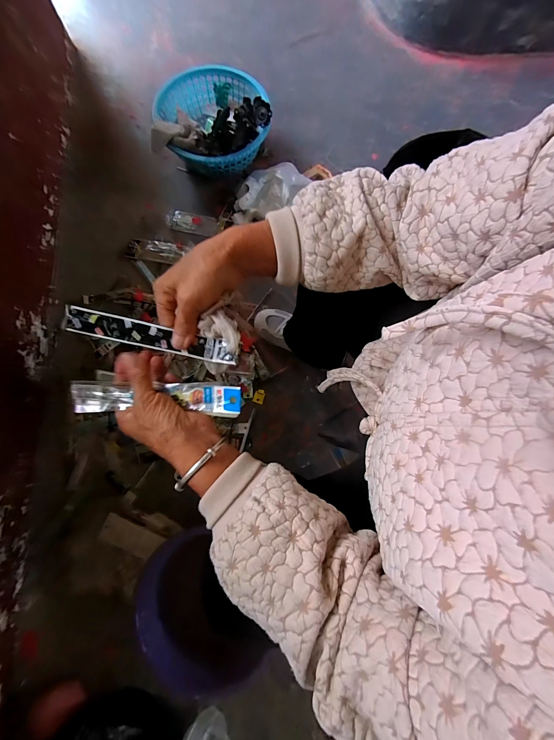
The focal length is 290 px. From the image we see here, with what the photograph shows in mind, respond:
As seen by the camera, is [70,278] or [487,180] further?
[70,278]

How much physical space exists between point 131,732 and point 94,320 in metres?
0.848

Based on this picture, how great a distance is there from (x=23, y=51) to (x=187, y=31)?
56.2 cm

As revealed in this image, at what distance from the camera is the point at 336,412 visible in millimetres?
749

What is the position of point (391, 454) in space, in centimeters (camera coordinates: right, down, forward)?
(8.7, 6.5, 21.9)

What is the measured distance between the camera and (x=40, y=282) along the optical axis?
0.764 meters

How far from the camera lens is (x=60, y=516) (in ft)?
2.304

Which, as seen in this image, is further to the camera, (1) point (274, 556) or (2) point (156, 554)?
(2) point (156, 554)

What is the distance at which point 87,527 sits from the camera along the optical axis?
69.9 centimetres

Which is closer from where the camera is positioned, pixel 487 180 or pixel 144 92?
pixel 487 180

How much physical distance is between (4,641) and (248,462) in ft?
2.826

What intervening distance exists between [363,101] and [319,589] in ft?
4.301

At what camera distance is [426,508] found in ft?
0.567

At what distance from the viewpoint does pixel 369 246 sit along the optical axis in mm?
268

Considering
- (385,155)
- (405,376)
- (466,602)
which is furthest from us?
(385,155)

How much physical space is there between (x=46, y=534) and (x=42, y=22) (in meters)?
1.409

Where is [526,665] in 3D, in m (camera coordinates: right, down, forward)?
(0.091, 0.107, 0.104)

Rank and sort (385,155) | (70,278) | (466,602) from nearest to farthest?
(466,602), (70,278), (385,155)

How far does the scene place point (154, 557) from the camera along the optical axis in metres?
0.630

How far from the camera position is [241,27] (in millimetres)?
989

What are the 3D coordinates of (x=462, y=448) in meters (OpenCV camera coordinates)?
(0.101, 0.043, 0.155)

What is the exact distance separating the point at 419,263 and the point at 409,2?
1336mm

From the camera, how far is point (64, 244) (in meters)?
0.781
